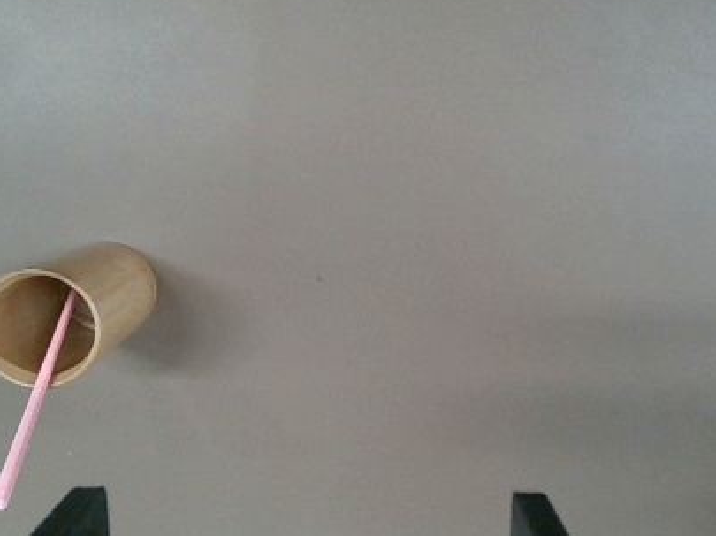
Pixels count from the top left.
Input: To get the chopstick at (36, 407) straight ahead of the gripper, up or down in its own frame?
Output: down
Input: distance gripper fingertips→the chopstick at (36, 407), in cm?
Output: 31.8cm
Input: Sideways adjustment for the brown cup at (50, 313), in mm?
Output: 222mm to the left
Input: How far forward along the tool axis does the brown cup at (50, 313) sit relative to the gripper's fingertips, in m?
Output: 0.356m
